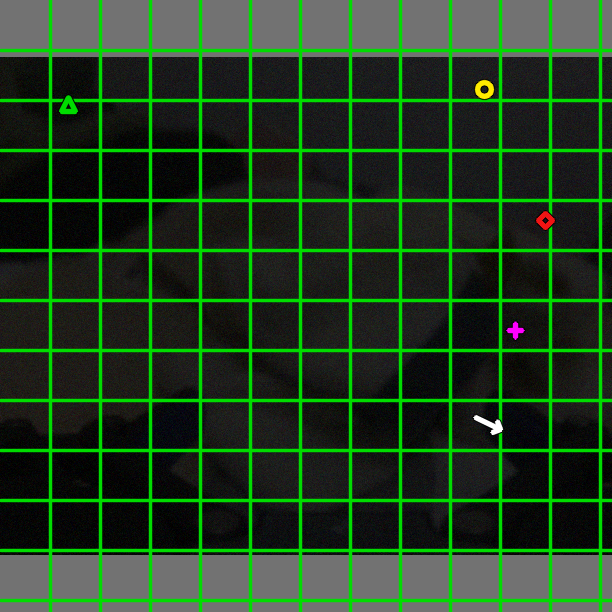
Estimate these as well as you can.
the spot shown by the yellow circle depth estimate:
1.338 metres
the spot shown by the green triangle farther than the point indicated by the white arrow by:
0.378 metres
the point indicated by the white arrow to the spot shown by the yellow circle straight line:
1.581 metres
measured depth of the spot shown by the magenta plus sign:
0.285 metres
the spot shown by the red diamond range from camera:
1.583 metres
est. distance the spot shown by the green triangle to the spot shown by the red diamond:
1.720 metres
